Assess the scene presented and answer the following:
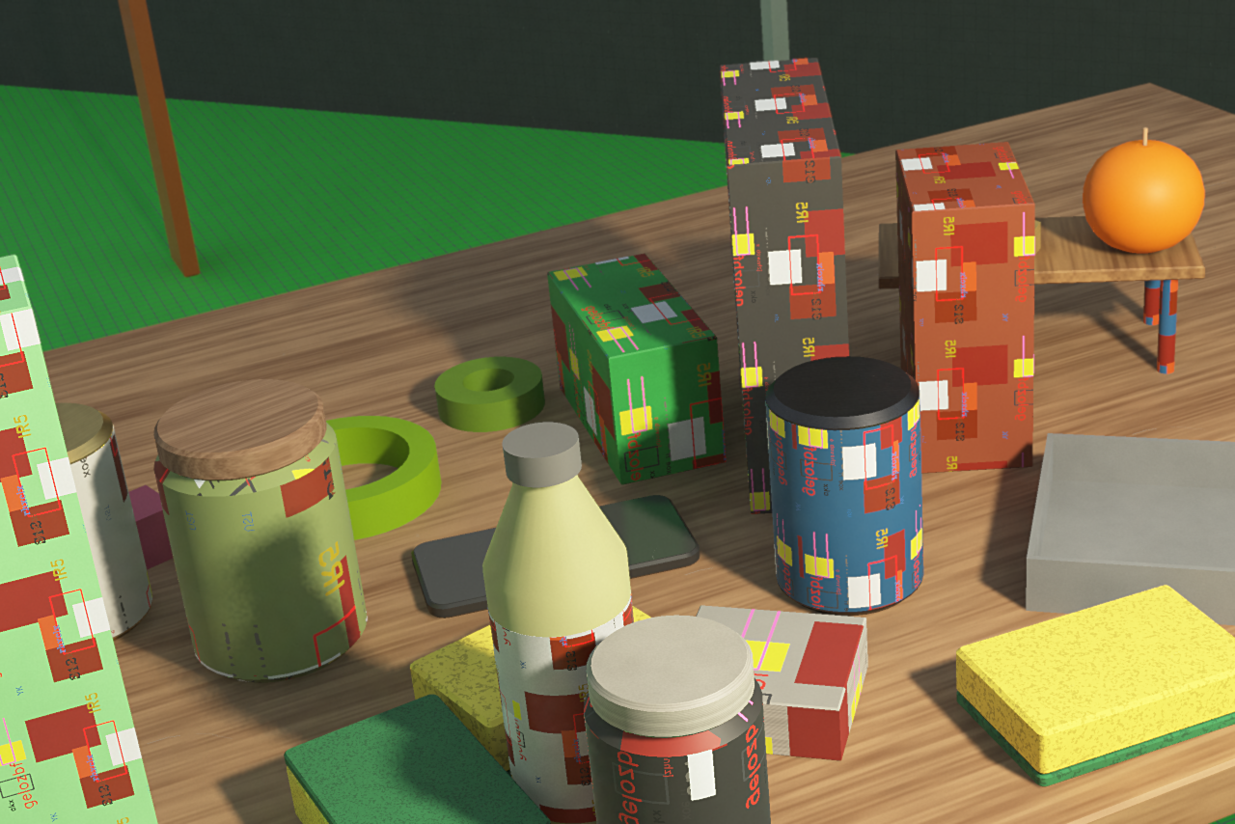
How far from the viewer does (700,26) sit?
402.7cm

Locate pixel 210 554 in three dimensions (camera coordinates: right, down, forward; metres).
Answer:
(-0.191, 0.067, 0.910)

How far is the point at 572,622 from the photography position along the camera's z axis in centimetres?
76.2

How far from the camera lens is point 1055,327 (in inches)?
48.32

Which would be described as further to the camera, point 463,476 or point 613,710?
point 463,476

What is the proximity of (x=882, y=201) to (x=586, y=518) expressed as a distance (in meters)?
0.75

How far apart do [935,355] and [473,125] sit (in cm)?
343.6

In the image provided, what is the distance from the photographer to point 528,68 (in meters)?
4.27

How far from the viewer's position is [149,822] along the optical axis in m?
0.72

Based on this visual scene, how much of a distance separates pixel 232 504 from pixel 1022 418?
43.1 cm

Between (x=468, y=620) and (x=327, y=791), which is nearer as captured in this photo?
(x=327, y=791)

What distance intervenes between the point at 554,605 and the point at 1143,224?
51.4cm

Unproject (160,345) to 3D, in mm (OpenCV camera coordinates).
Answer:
(-313, -45, 1328)

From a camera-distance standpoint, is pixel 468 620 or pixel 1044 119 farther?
pixel 1044 119

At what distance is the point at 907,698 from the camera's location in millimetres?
889

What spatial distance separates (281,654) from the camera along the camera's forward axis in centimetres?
93.4

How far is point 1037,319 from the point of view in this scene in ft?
4.07
